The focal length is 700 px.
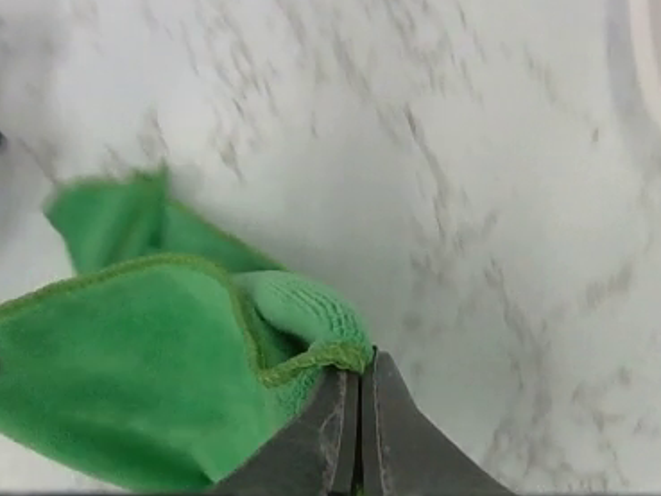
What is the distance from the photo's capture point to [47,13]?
71.3 cm

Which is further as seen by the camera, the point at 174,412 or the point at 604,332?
the point at 604,332

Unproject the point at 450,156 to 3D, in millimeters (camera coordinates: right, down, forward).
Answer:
(85, -64, 491)

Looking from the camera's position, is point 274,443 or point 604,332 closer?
point 274,443

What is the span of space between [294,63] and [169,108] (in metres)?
0.116

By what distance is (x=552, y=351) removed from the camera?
41.6 cm

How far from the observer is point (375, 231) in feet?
1.610

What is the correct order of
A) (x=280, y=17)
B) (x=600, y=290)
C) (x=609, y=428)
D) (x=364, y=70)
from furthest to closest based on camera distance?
(x=280, y=17) > (x=364, y=70) > (x=600, y=290) > (x=609, y=428)

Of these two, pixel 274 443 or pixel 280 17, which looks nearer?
pixel 274 443

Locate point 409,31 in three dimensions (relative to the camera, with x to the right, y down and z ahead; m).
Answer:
(0.061, -0.167, 0.544)

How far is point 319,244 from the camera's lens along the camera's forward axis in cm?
50.3

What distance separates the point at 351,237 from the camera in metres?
0.495

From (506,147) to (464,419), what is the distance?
187 mm

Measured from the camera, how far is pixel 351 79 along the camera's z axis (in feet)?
1.793

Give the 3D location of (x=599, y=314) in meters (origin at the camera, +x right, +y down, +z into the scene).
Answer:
(0.163, 0.040, 0.414)

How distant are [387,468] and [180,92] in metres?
0.562

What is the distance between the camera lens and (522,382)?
41.7 centimetres

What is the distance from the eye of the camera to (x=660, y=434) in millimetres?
378

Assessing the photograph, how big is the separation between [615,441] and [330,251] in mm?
224

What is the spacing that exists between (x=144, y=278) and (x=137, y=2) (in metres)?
0.509

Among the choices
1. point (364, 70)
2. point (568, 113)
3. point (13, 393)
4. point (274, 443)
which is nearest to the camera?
point (274, 443)

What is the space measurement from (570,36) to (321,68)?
19.0 centimetres

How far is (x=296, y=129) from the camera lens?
54.8cm
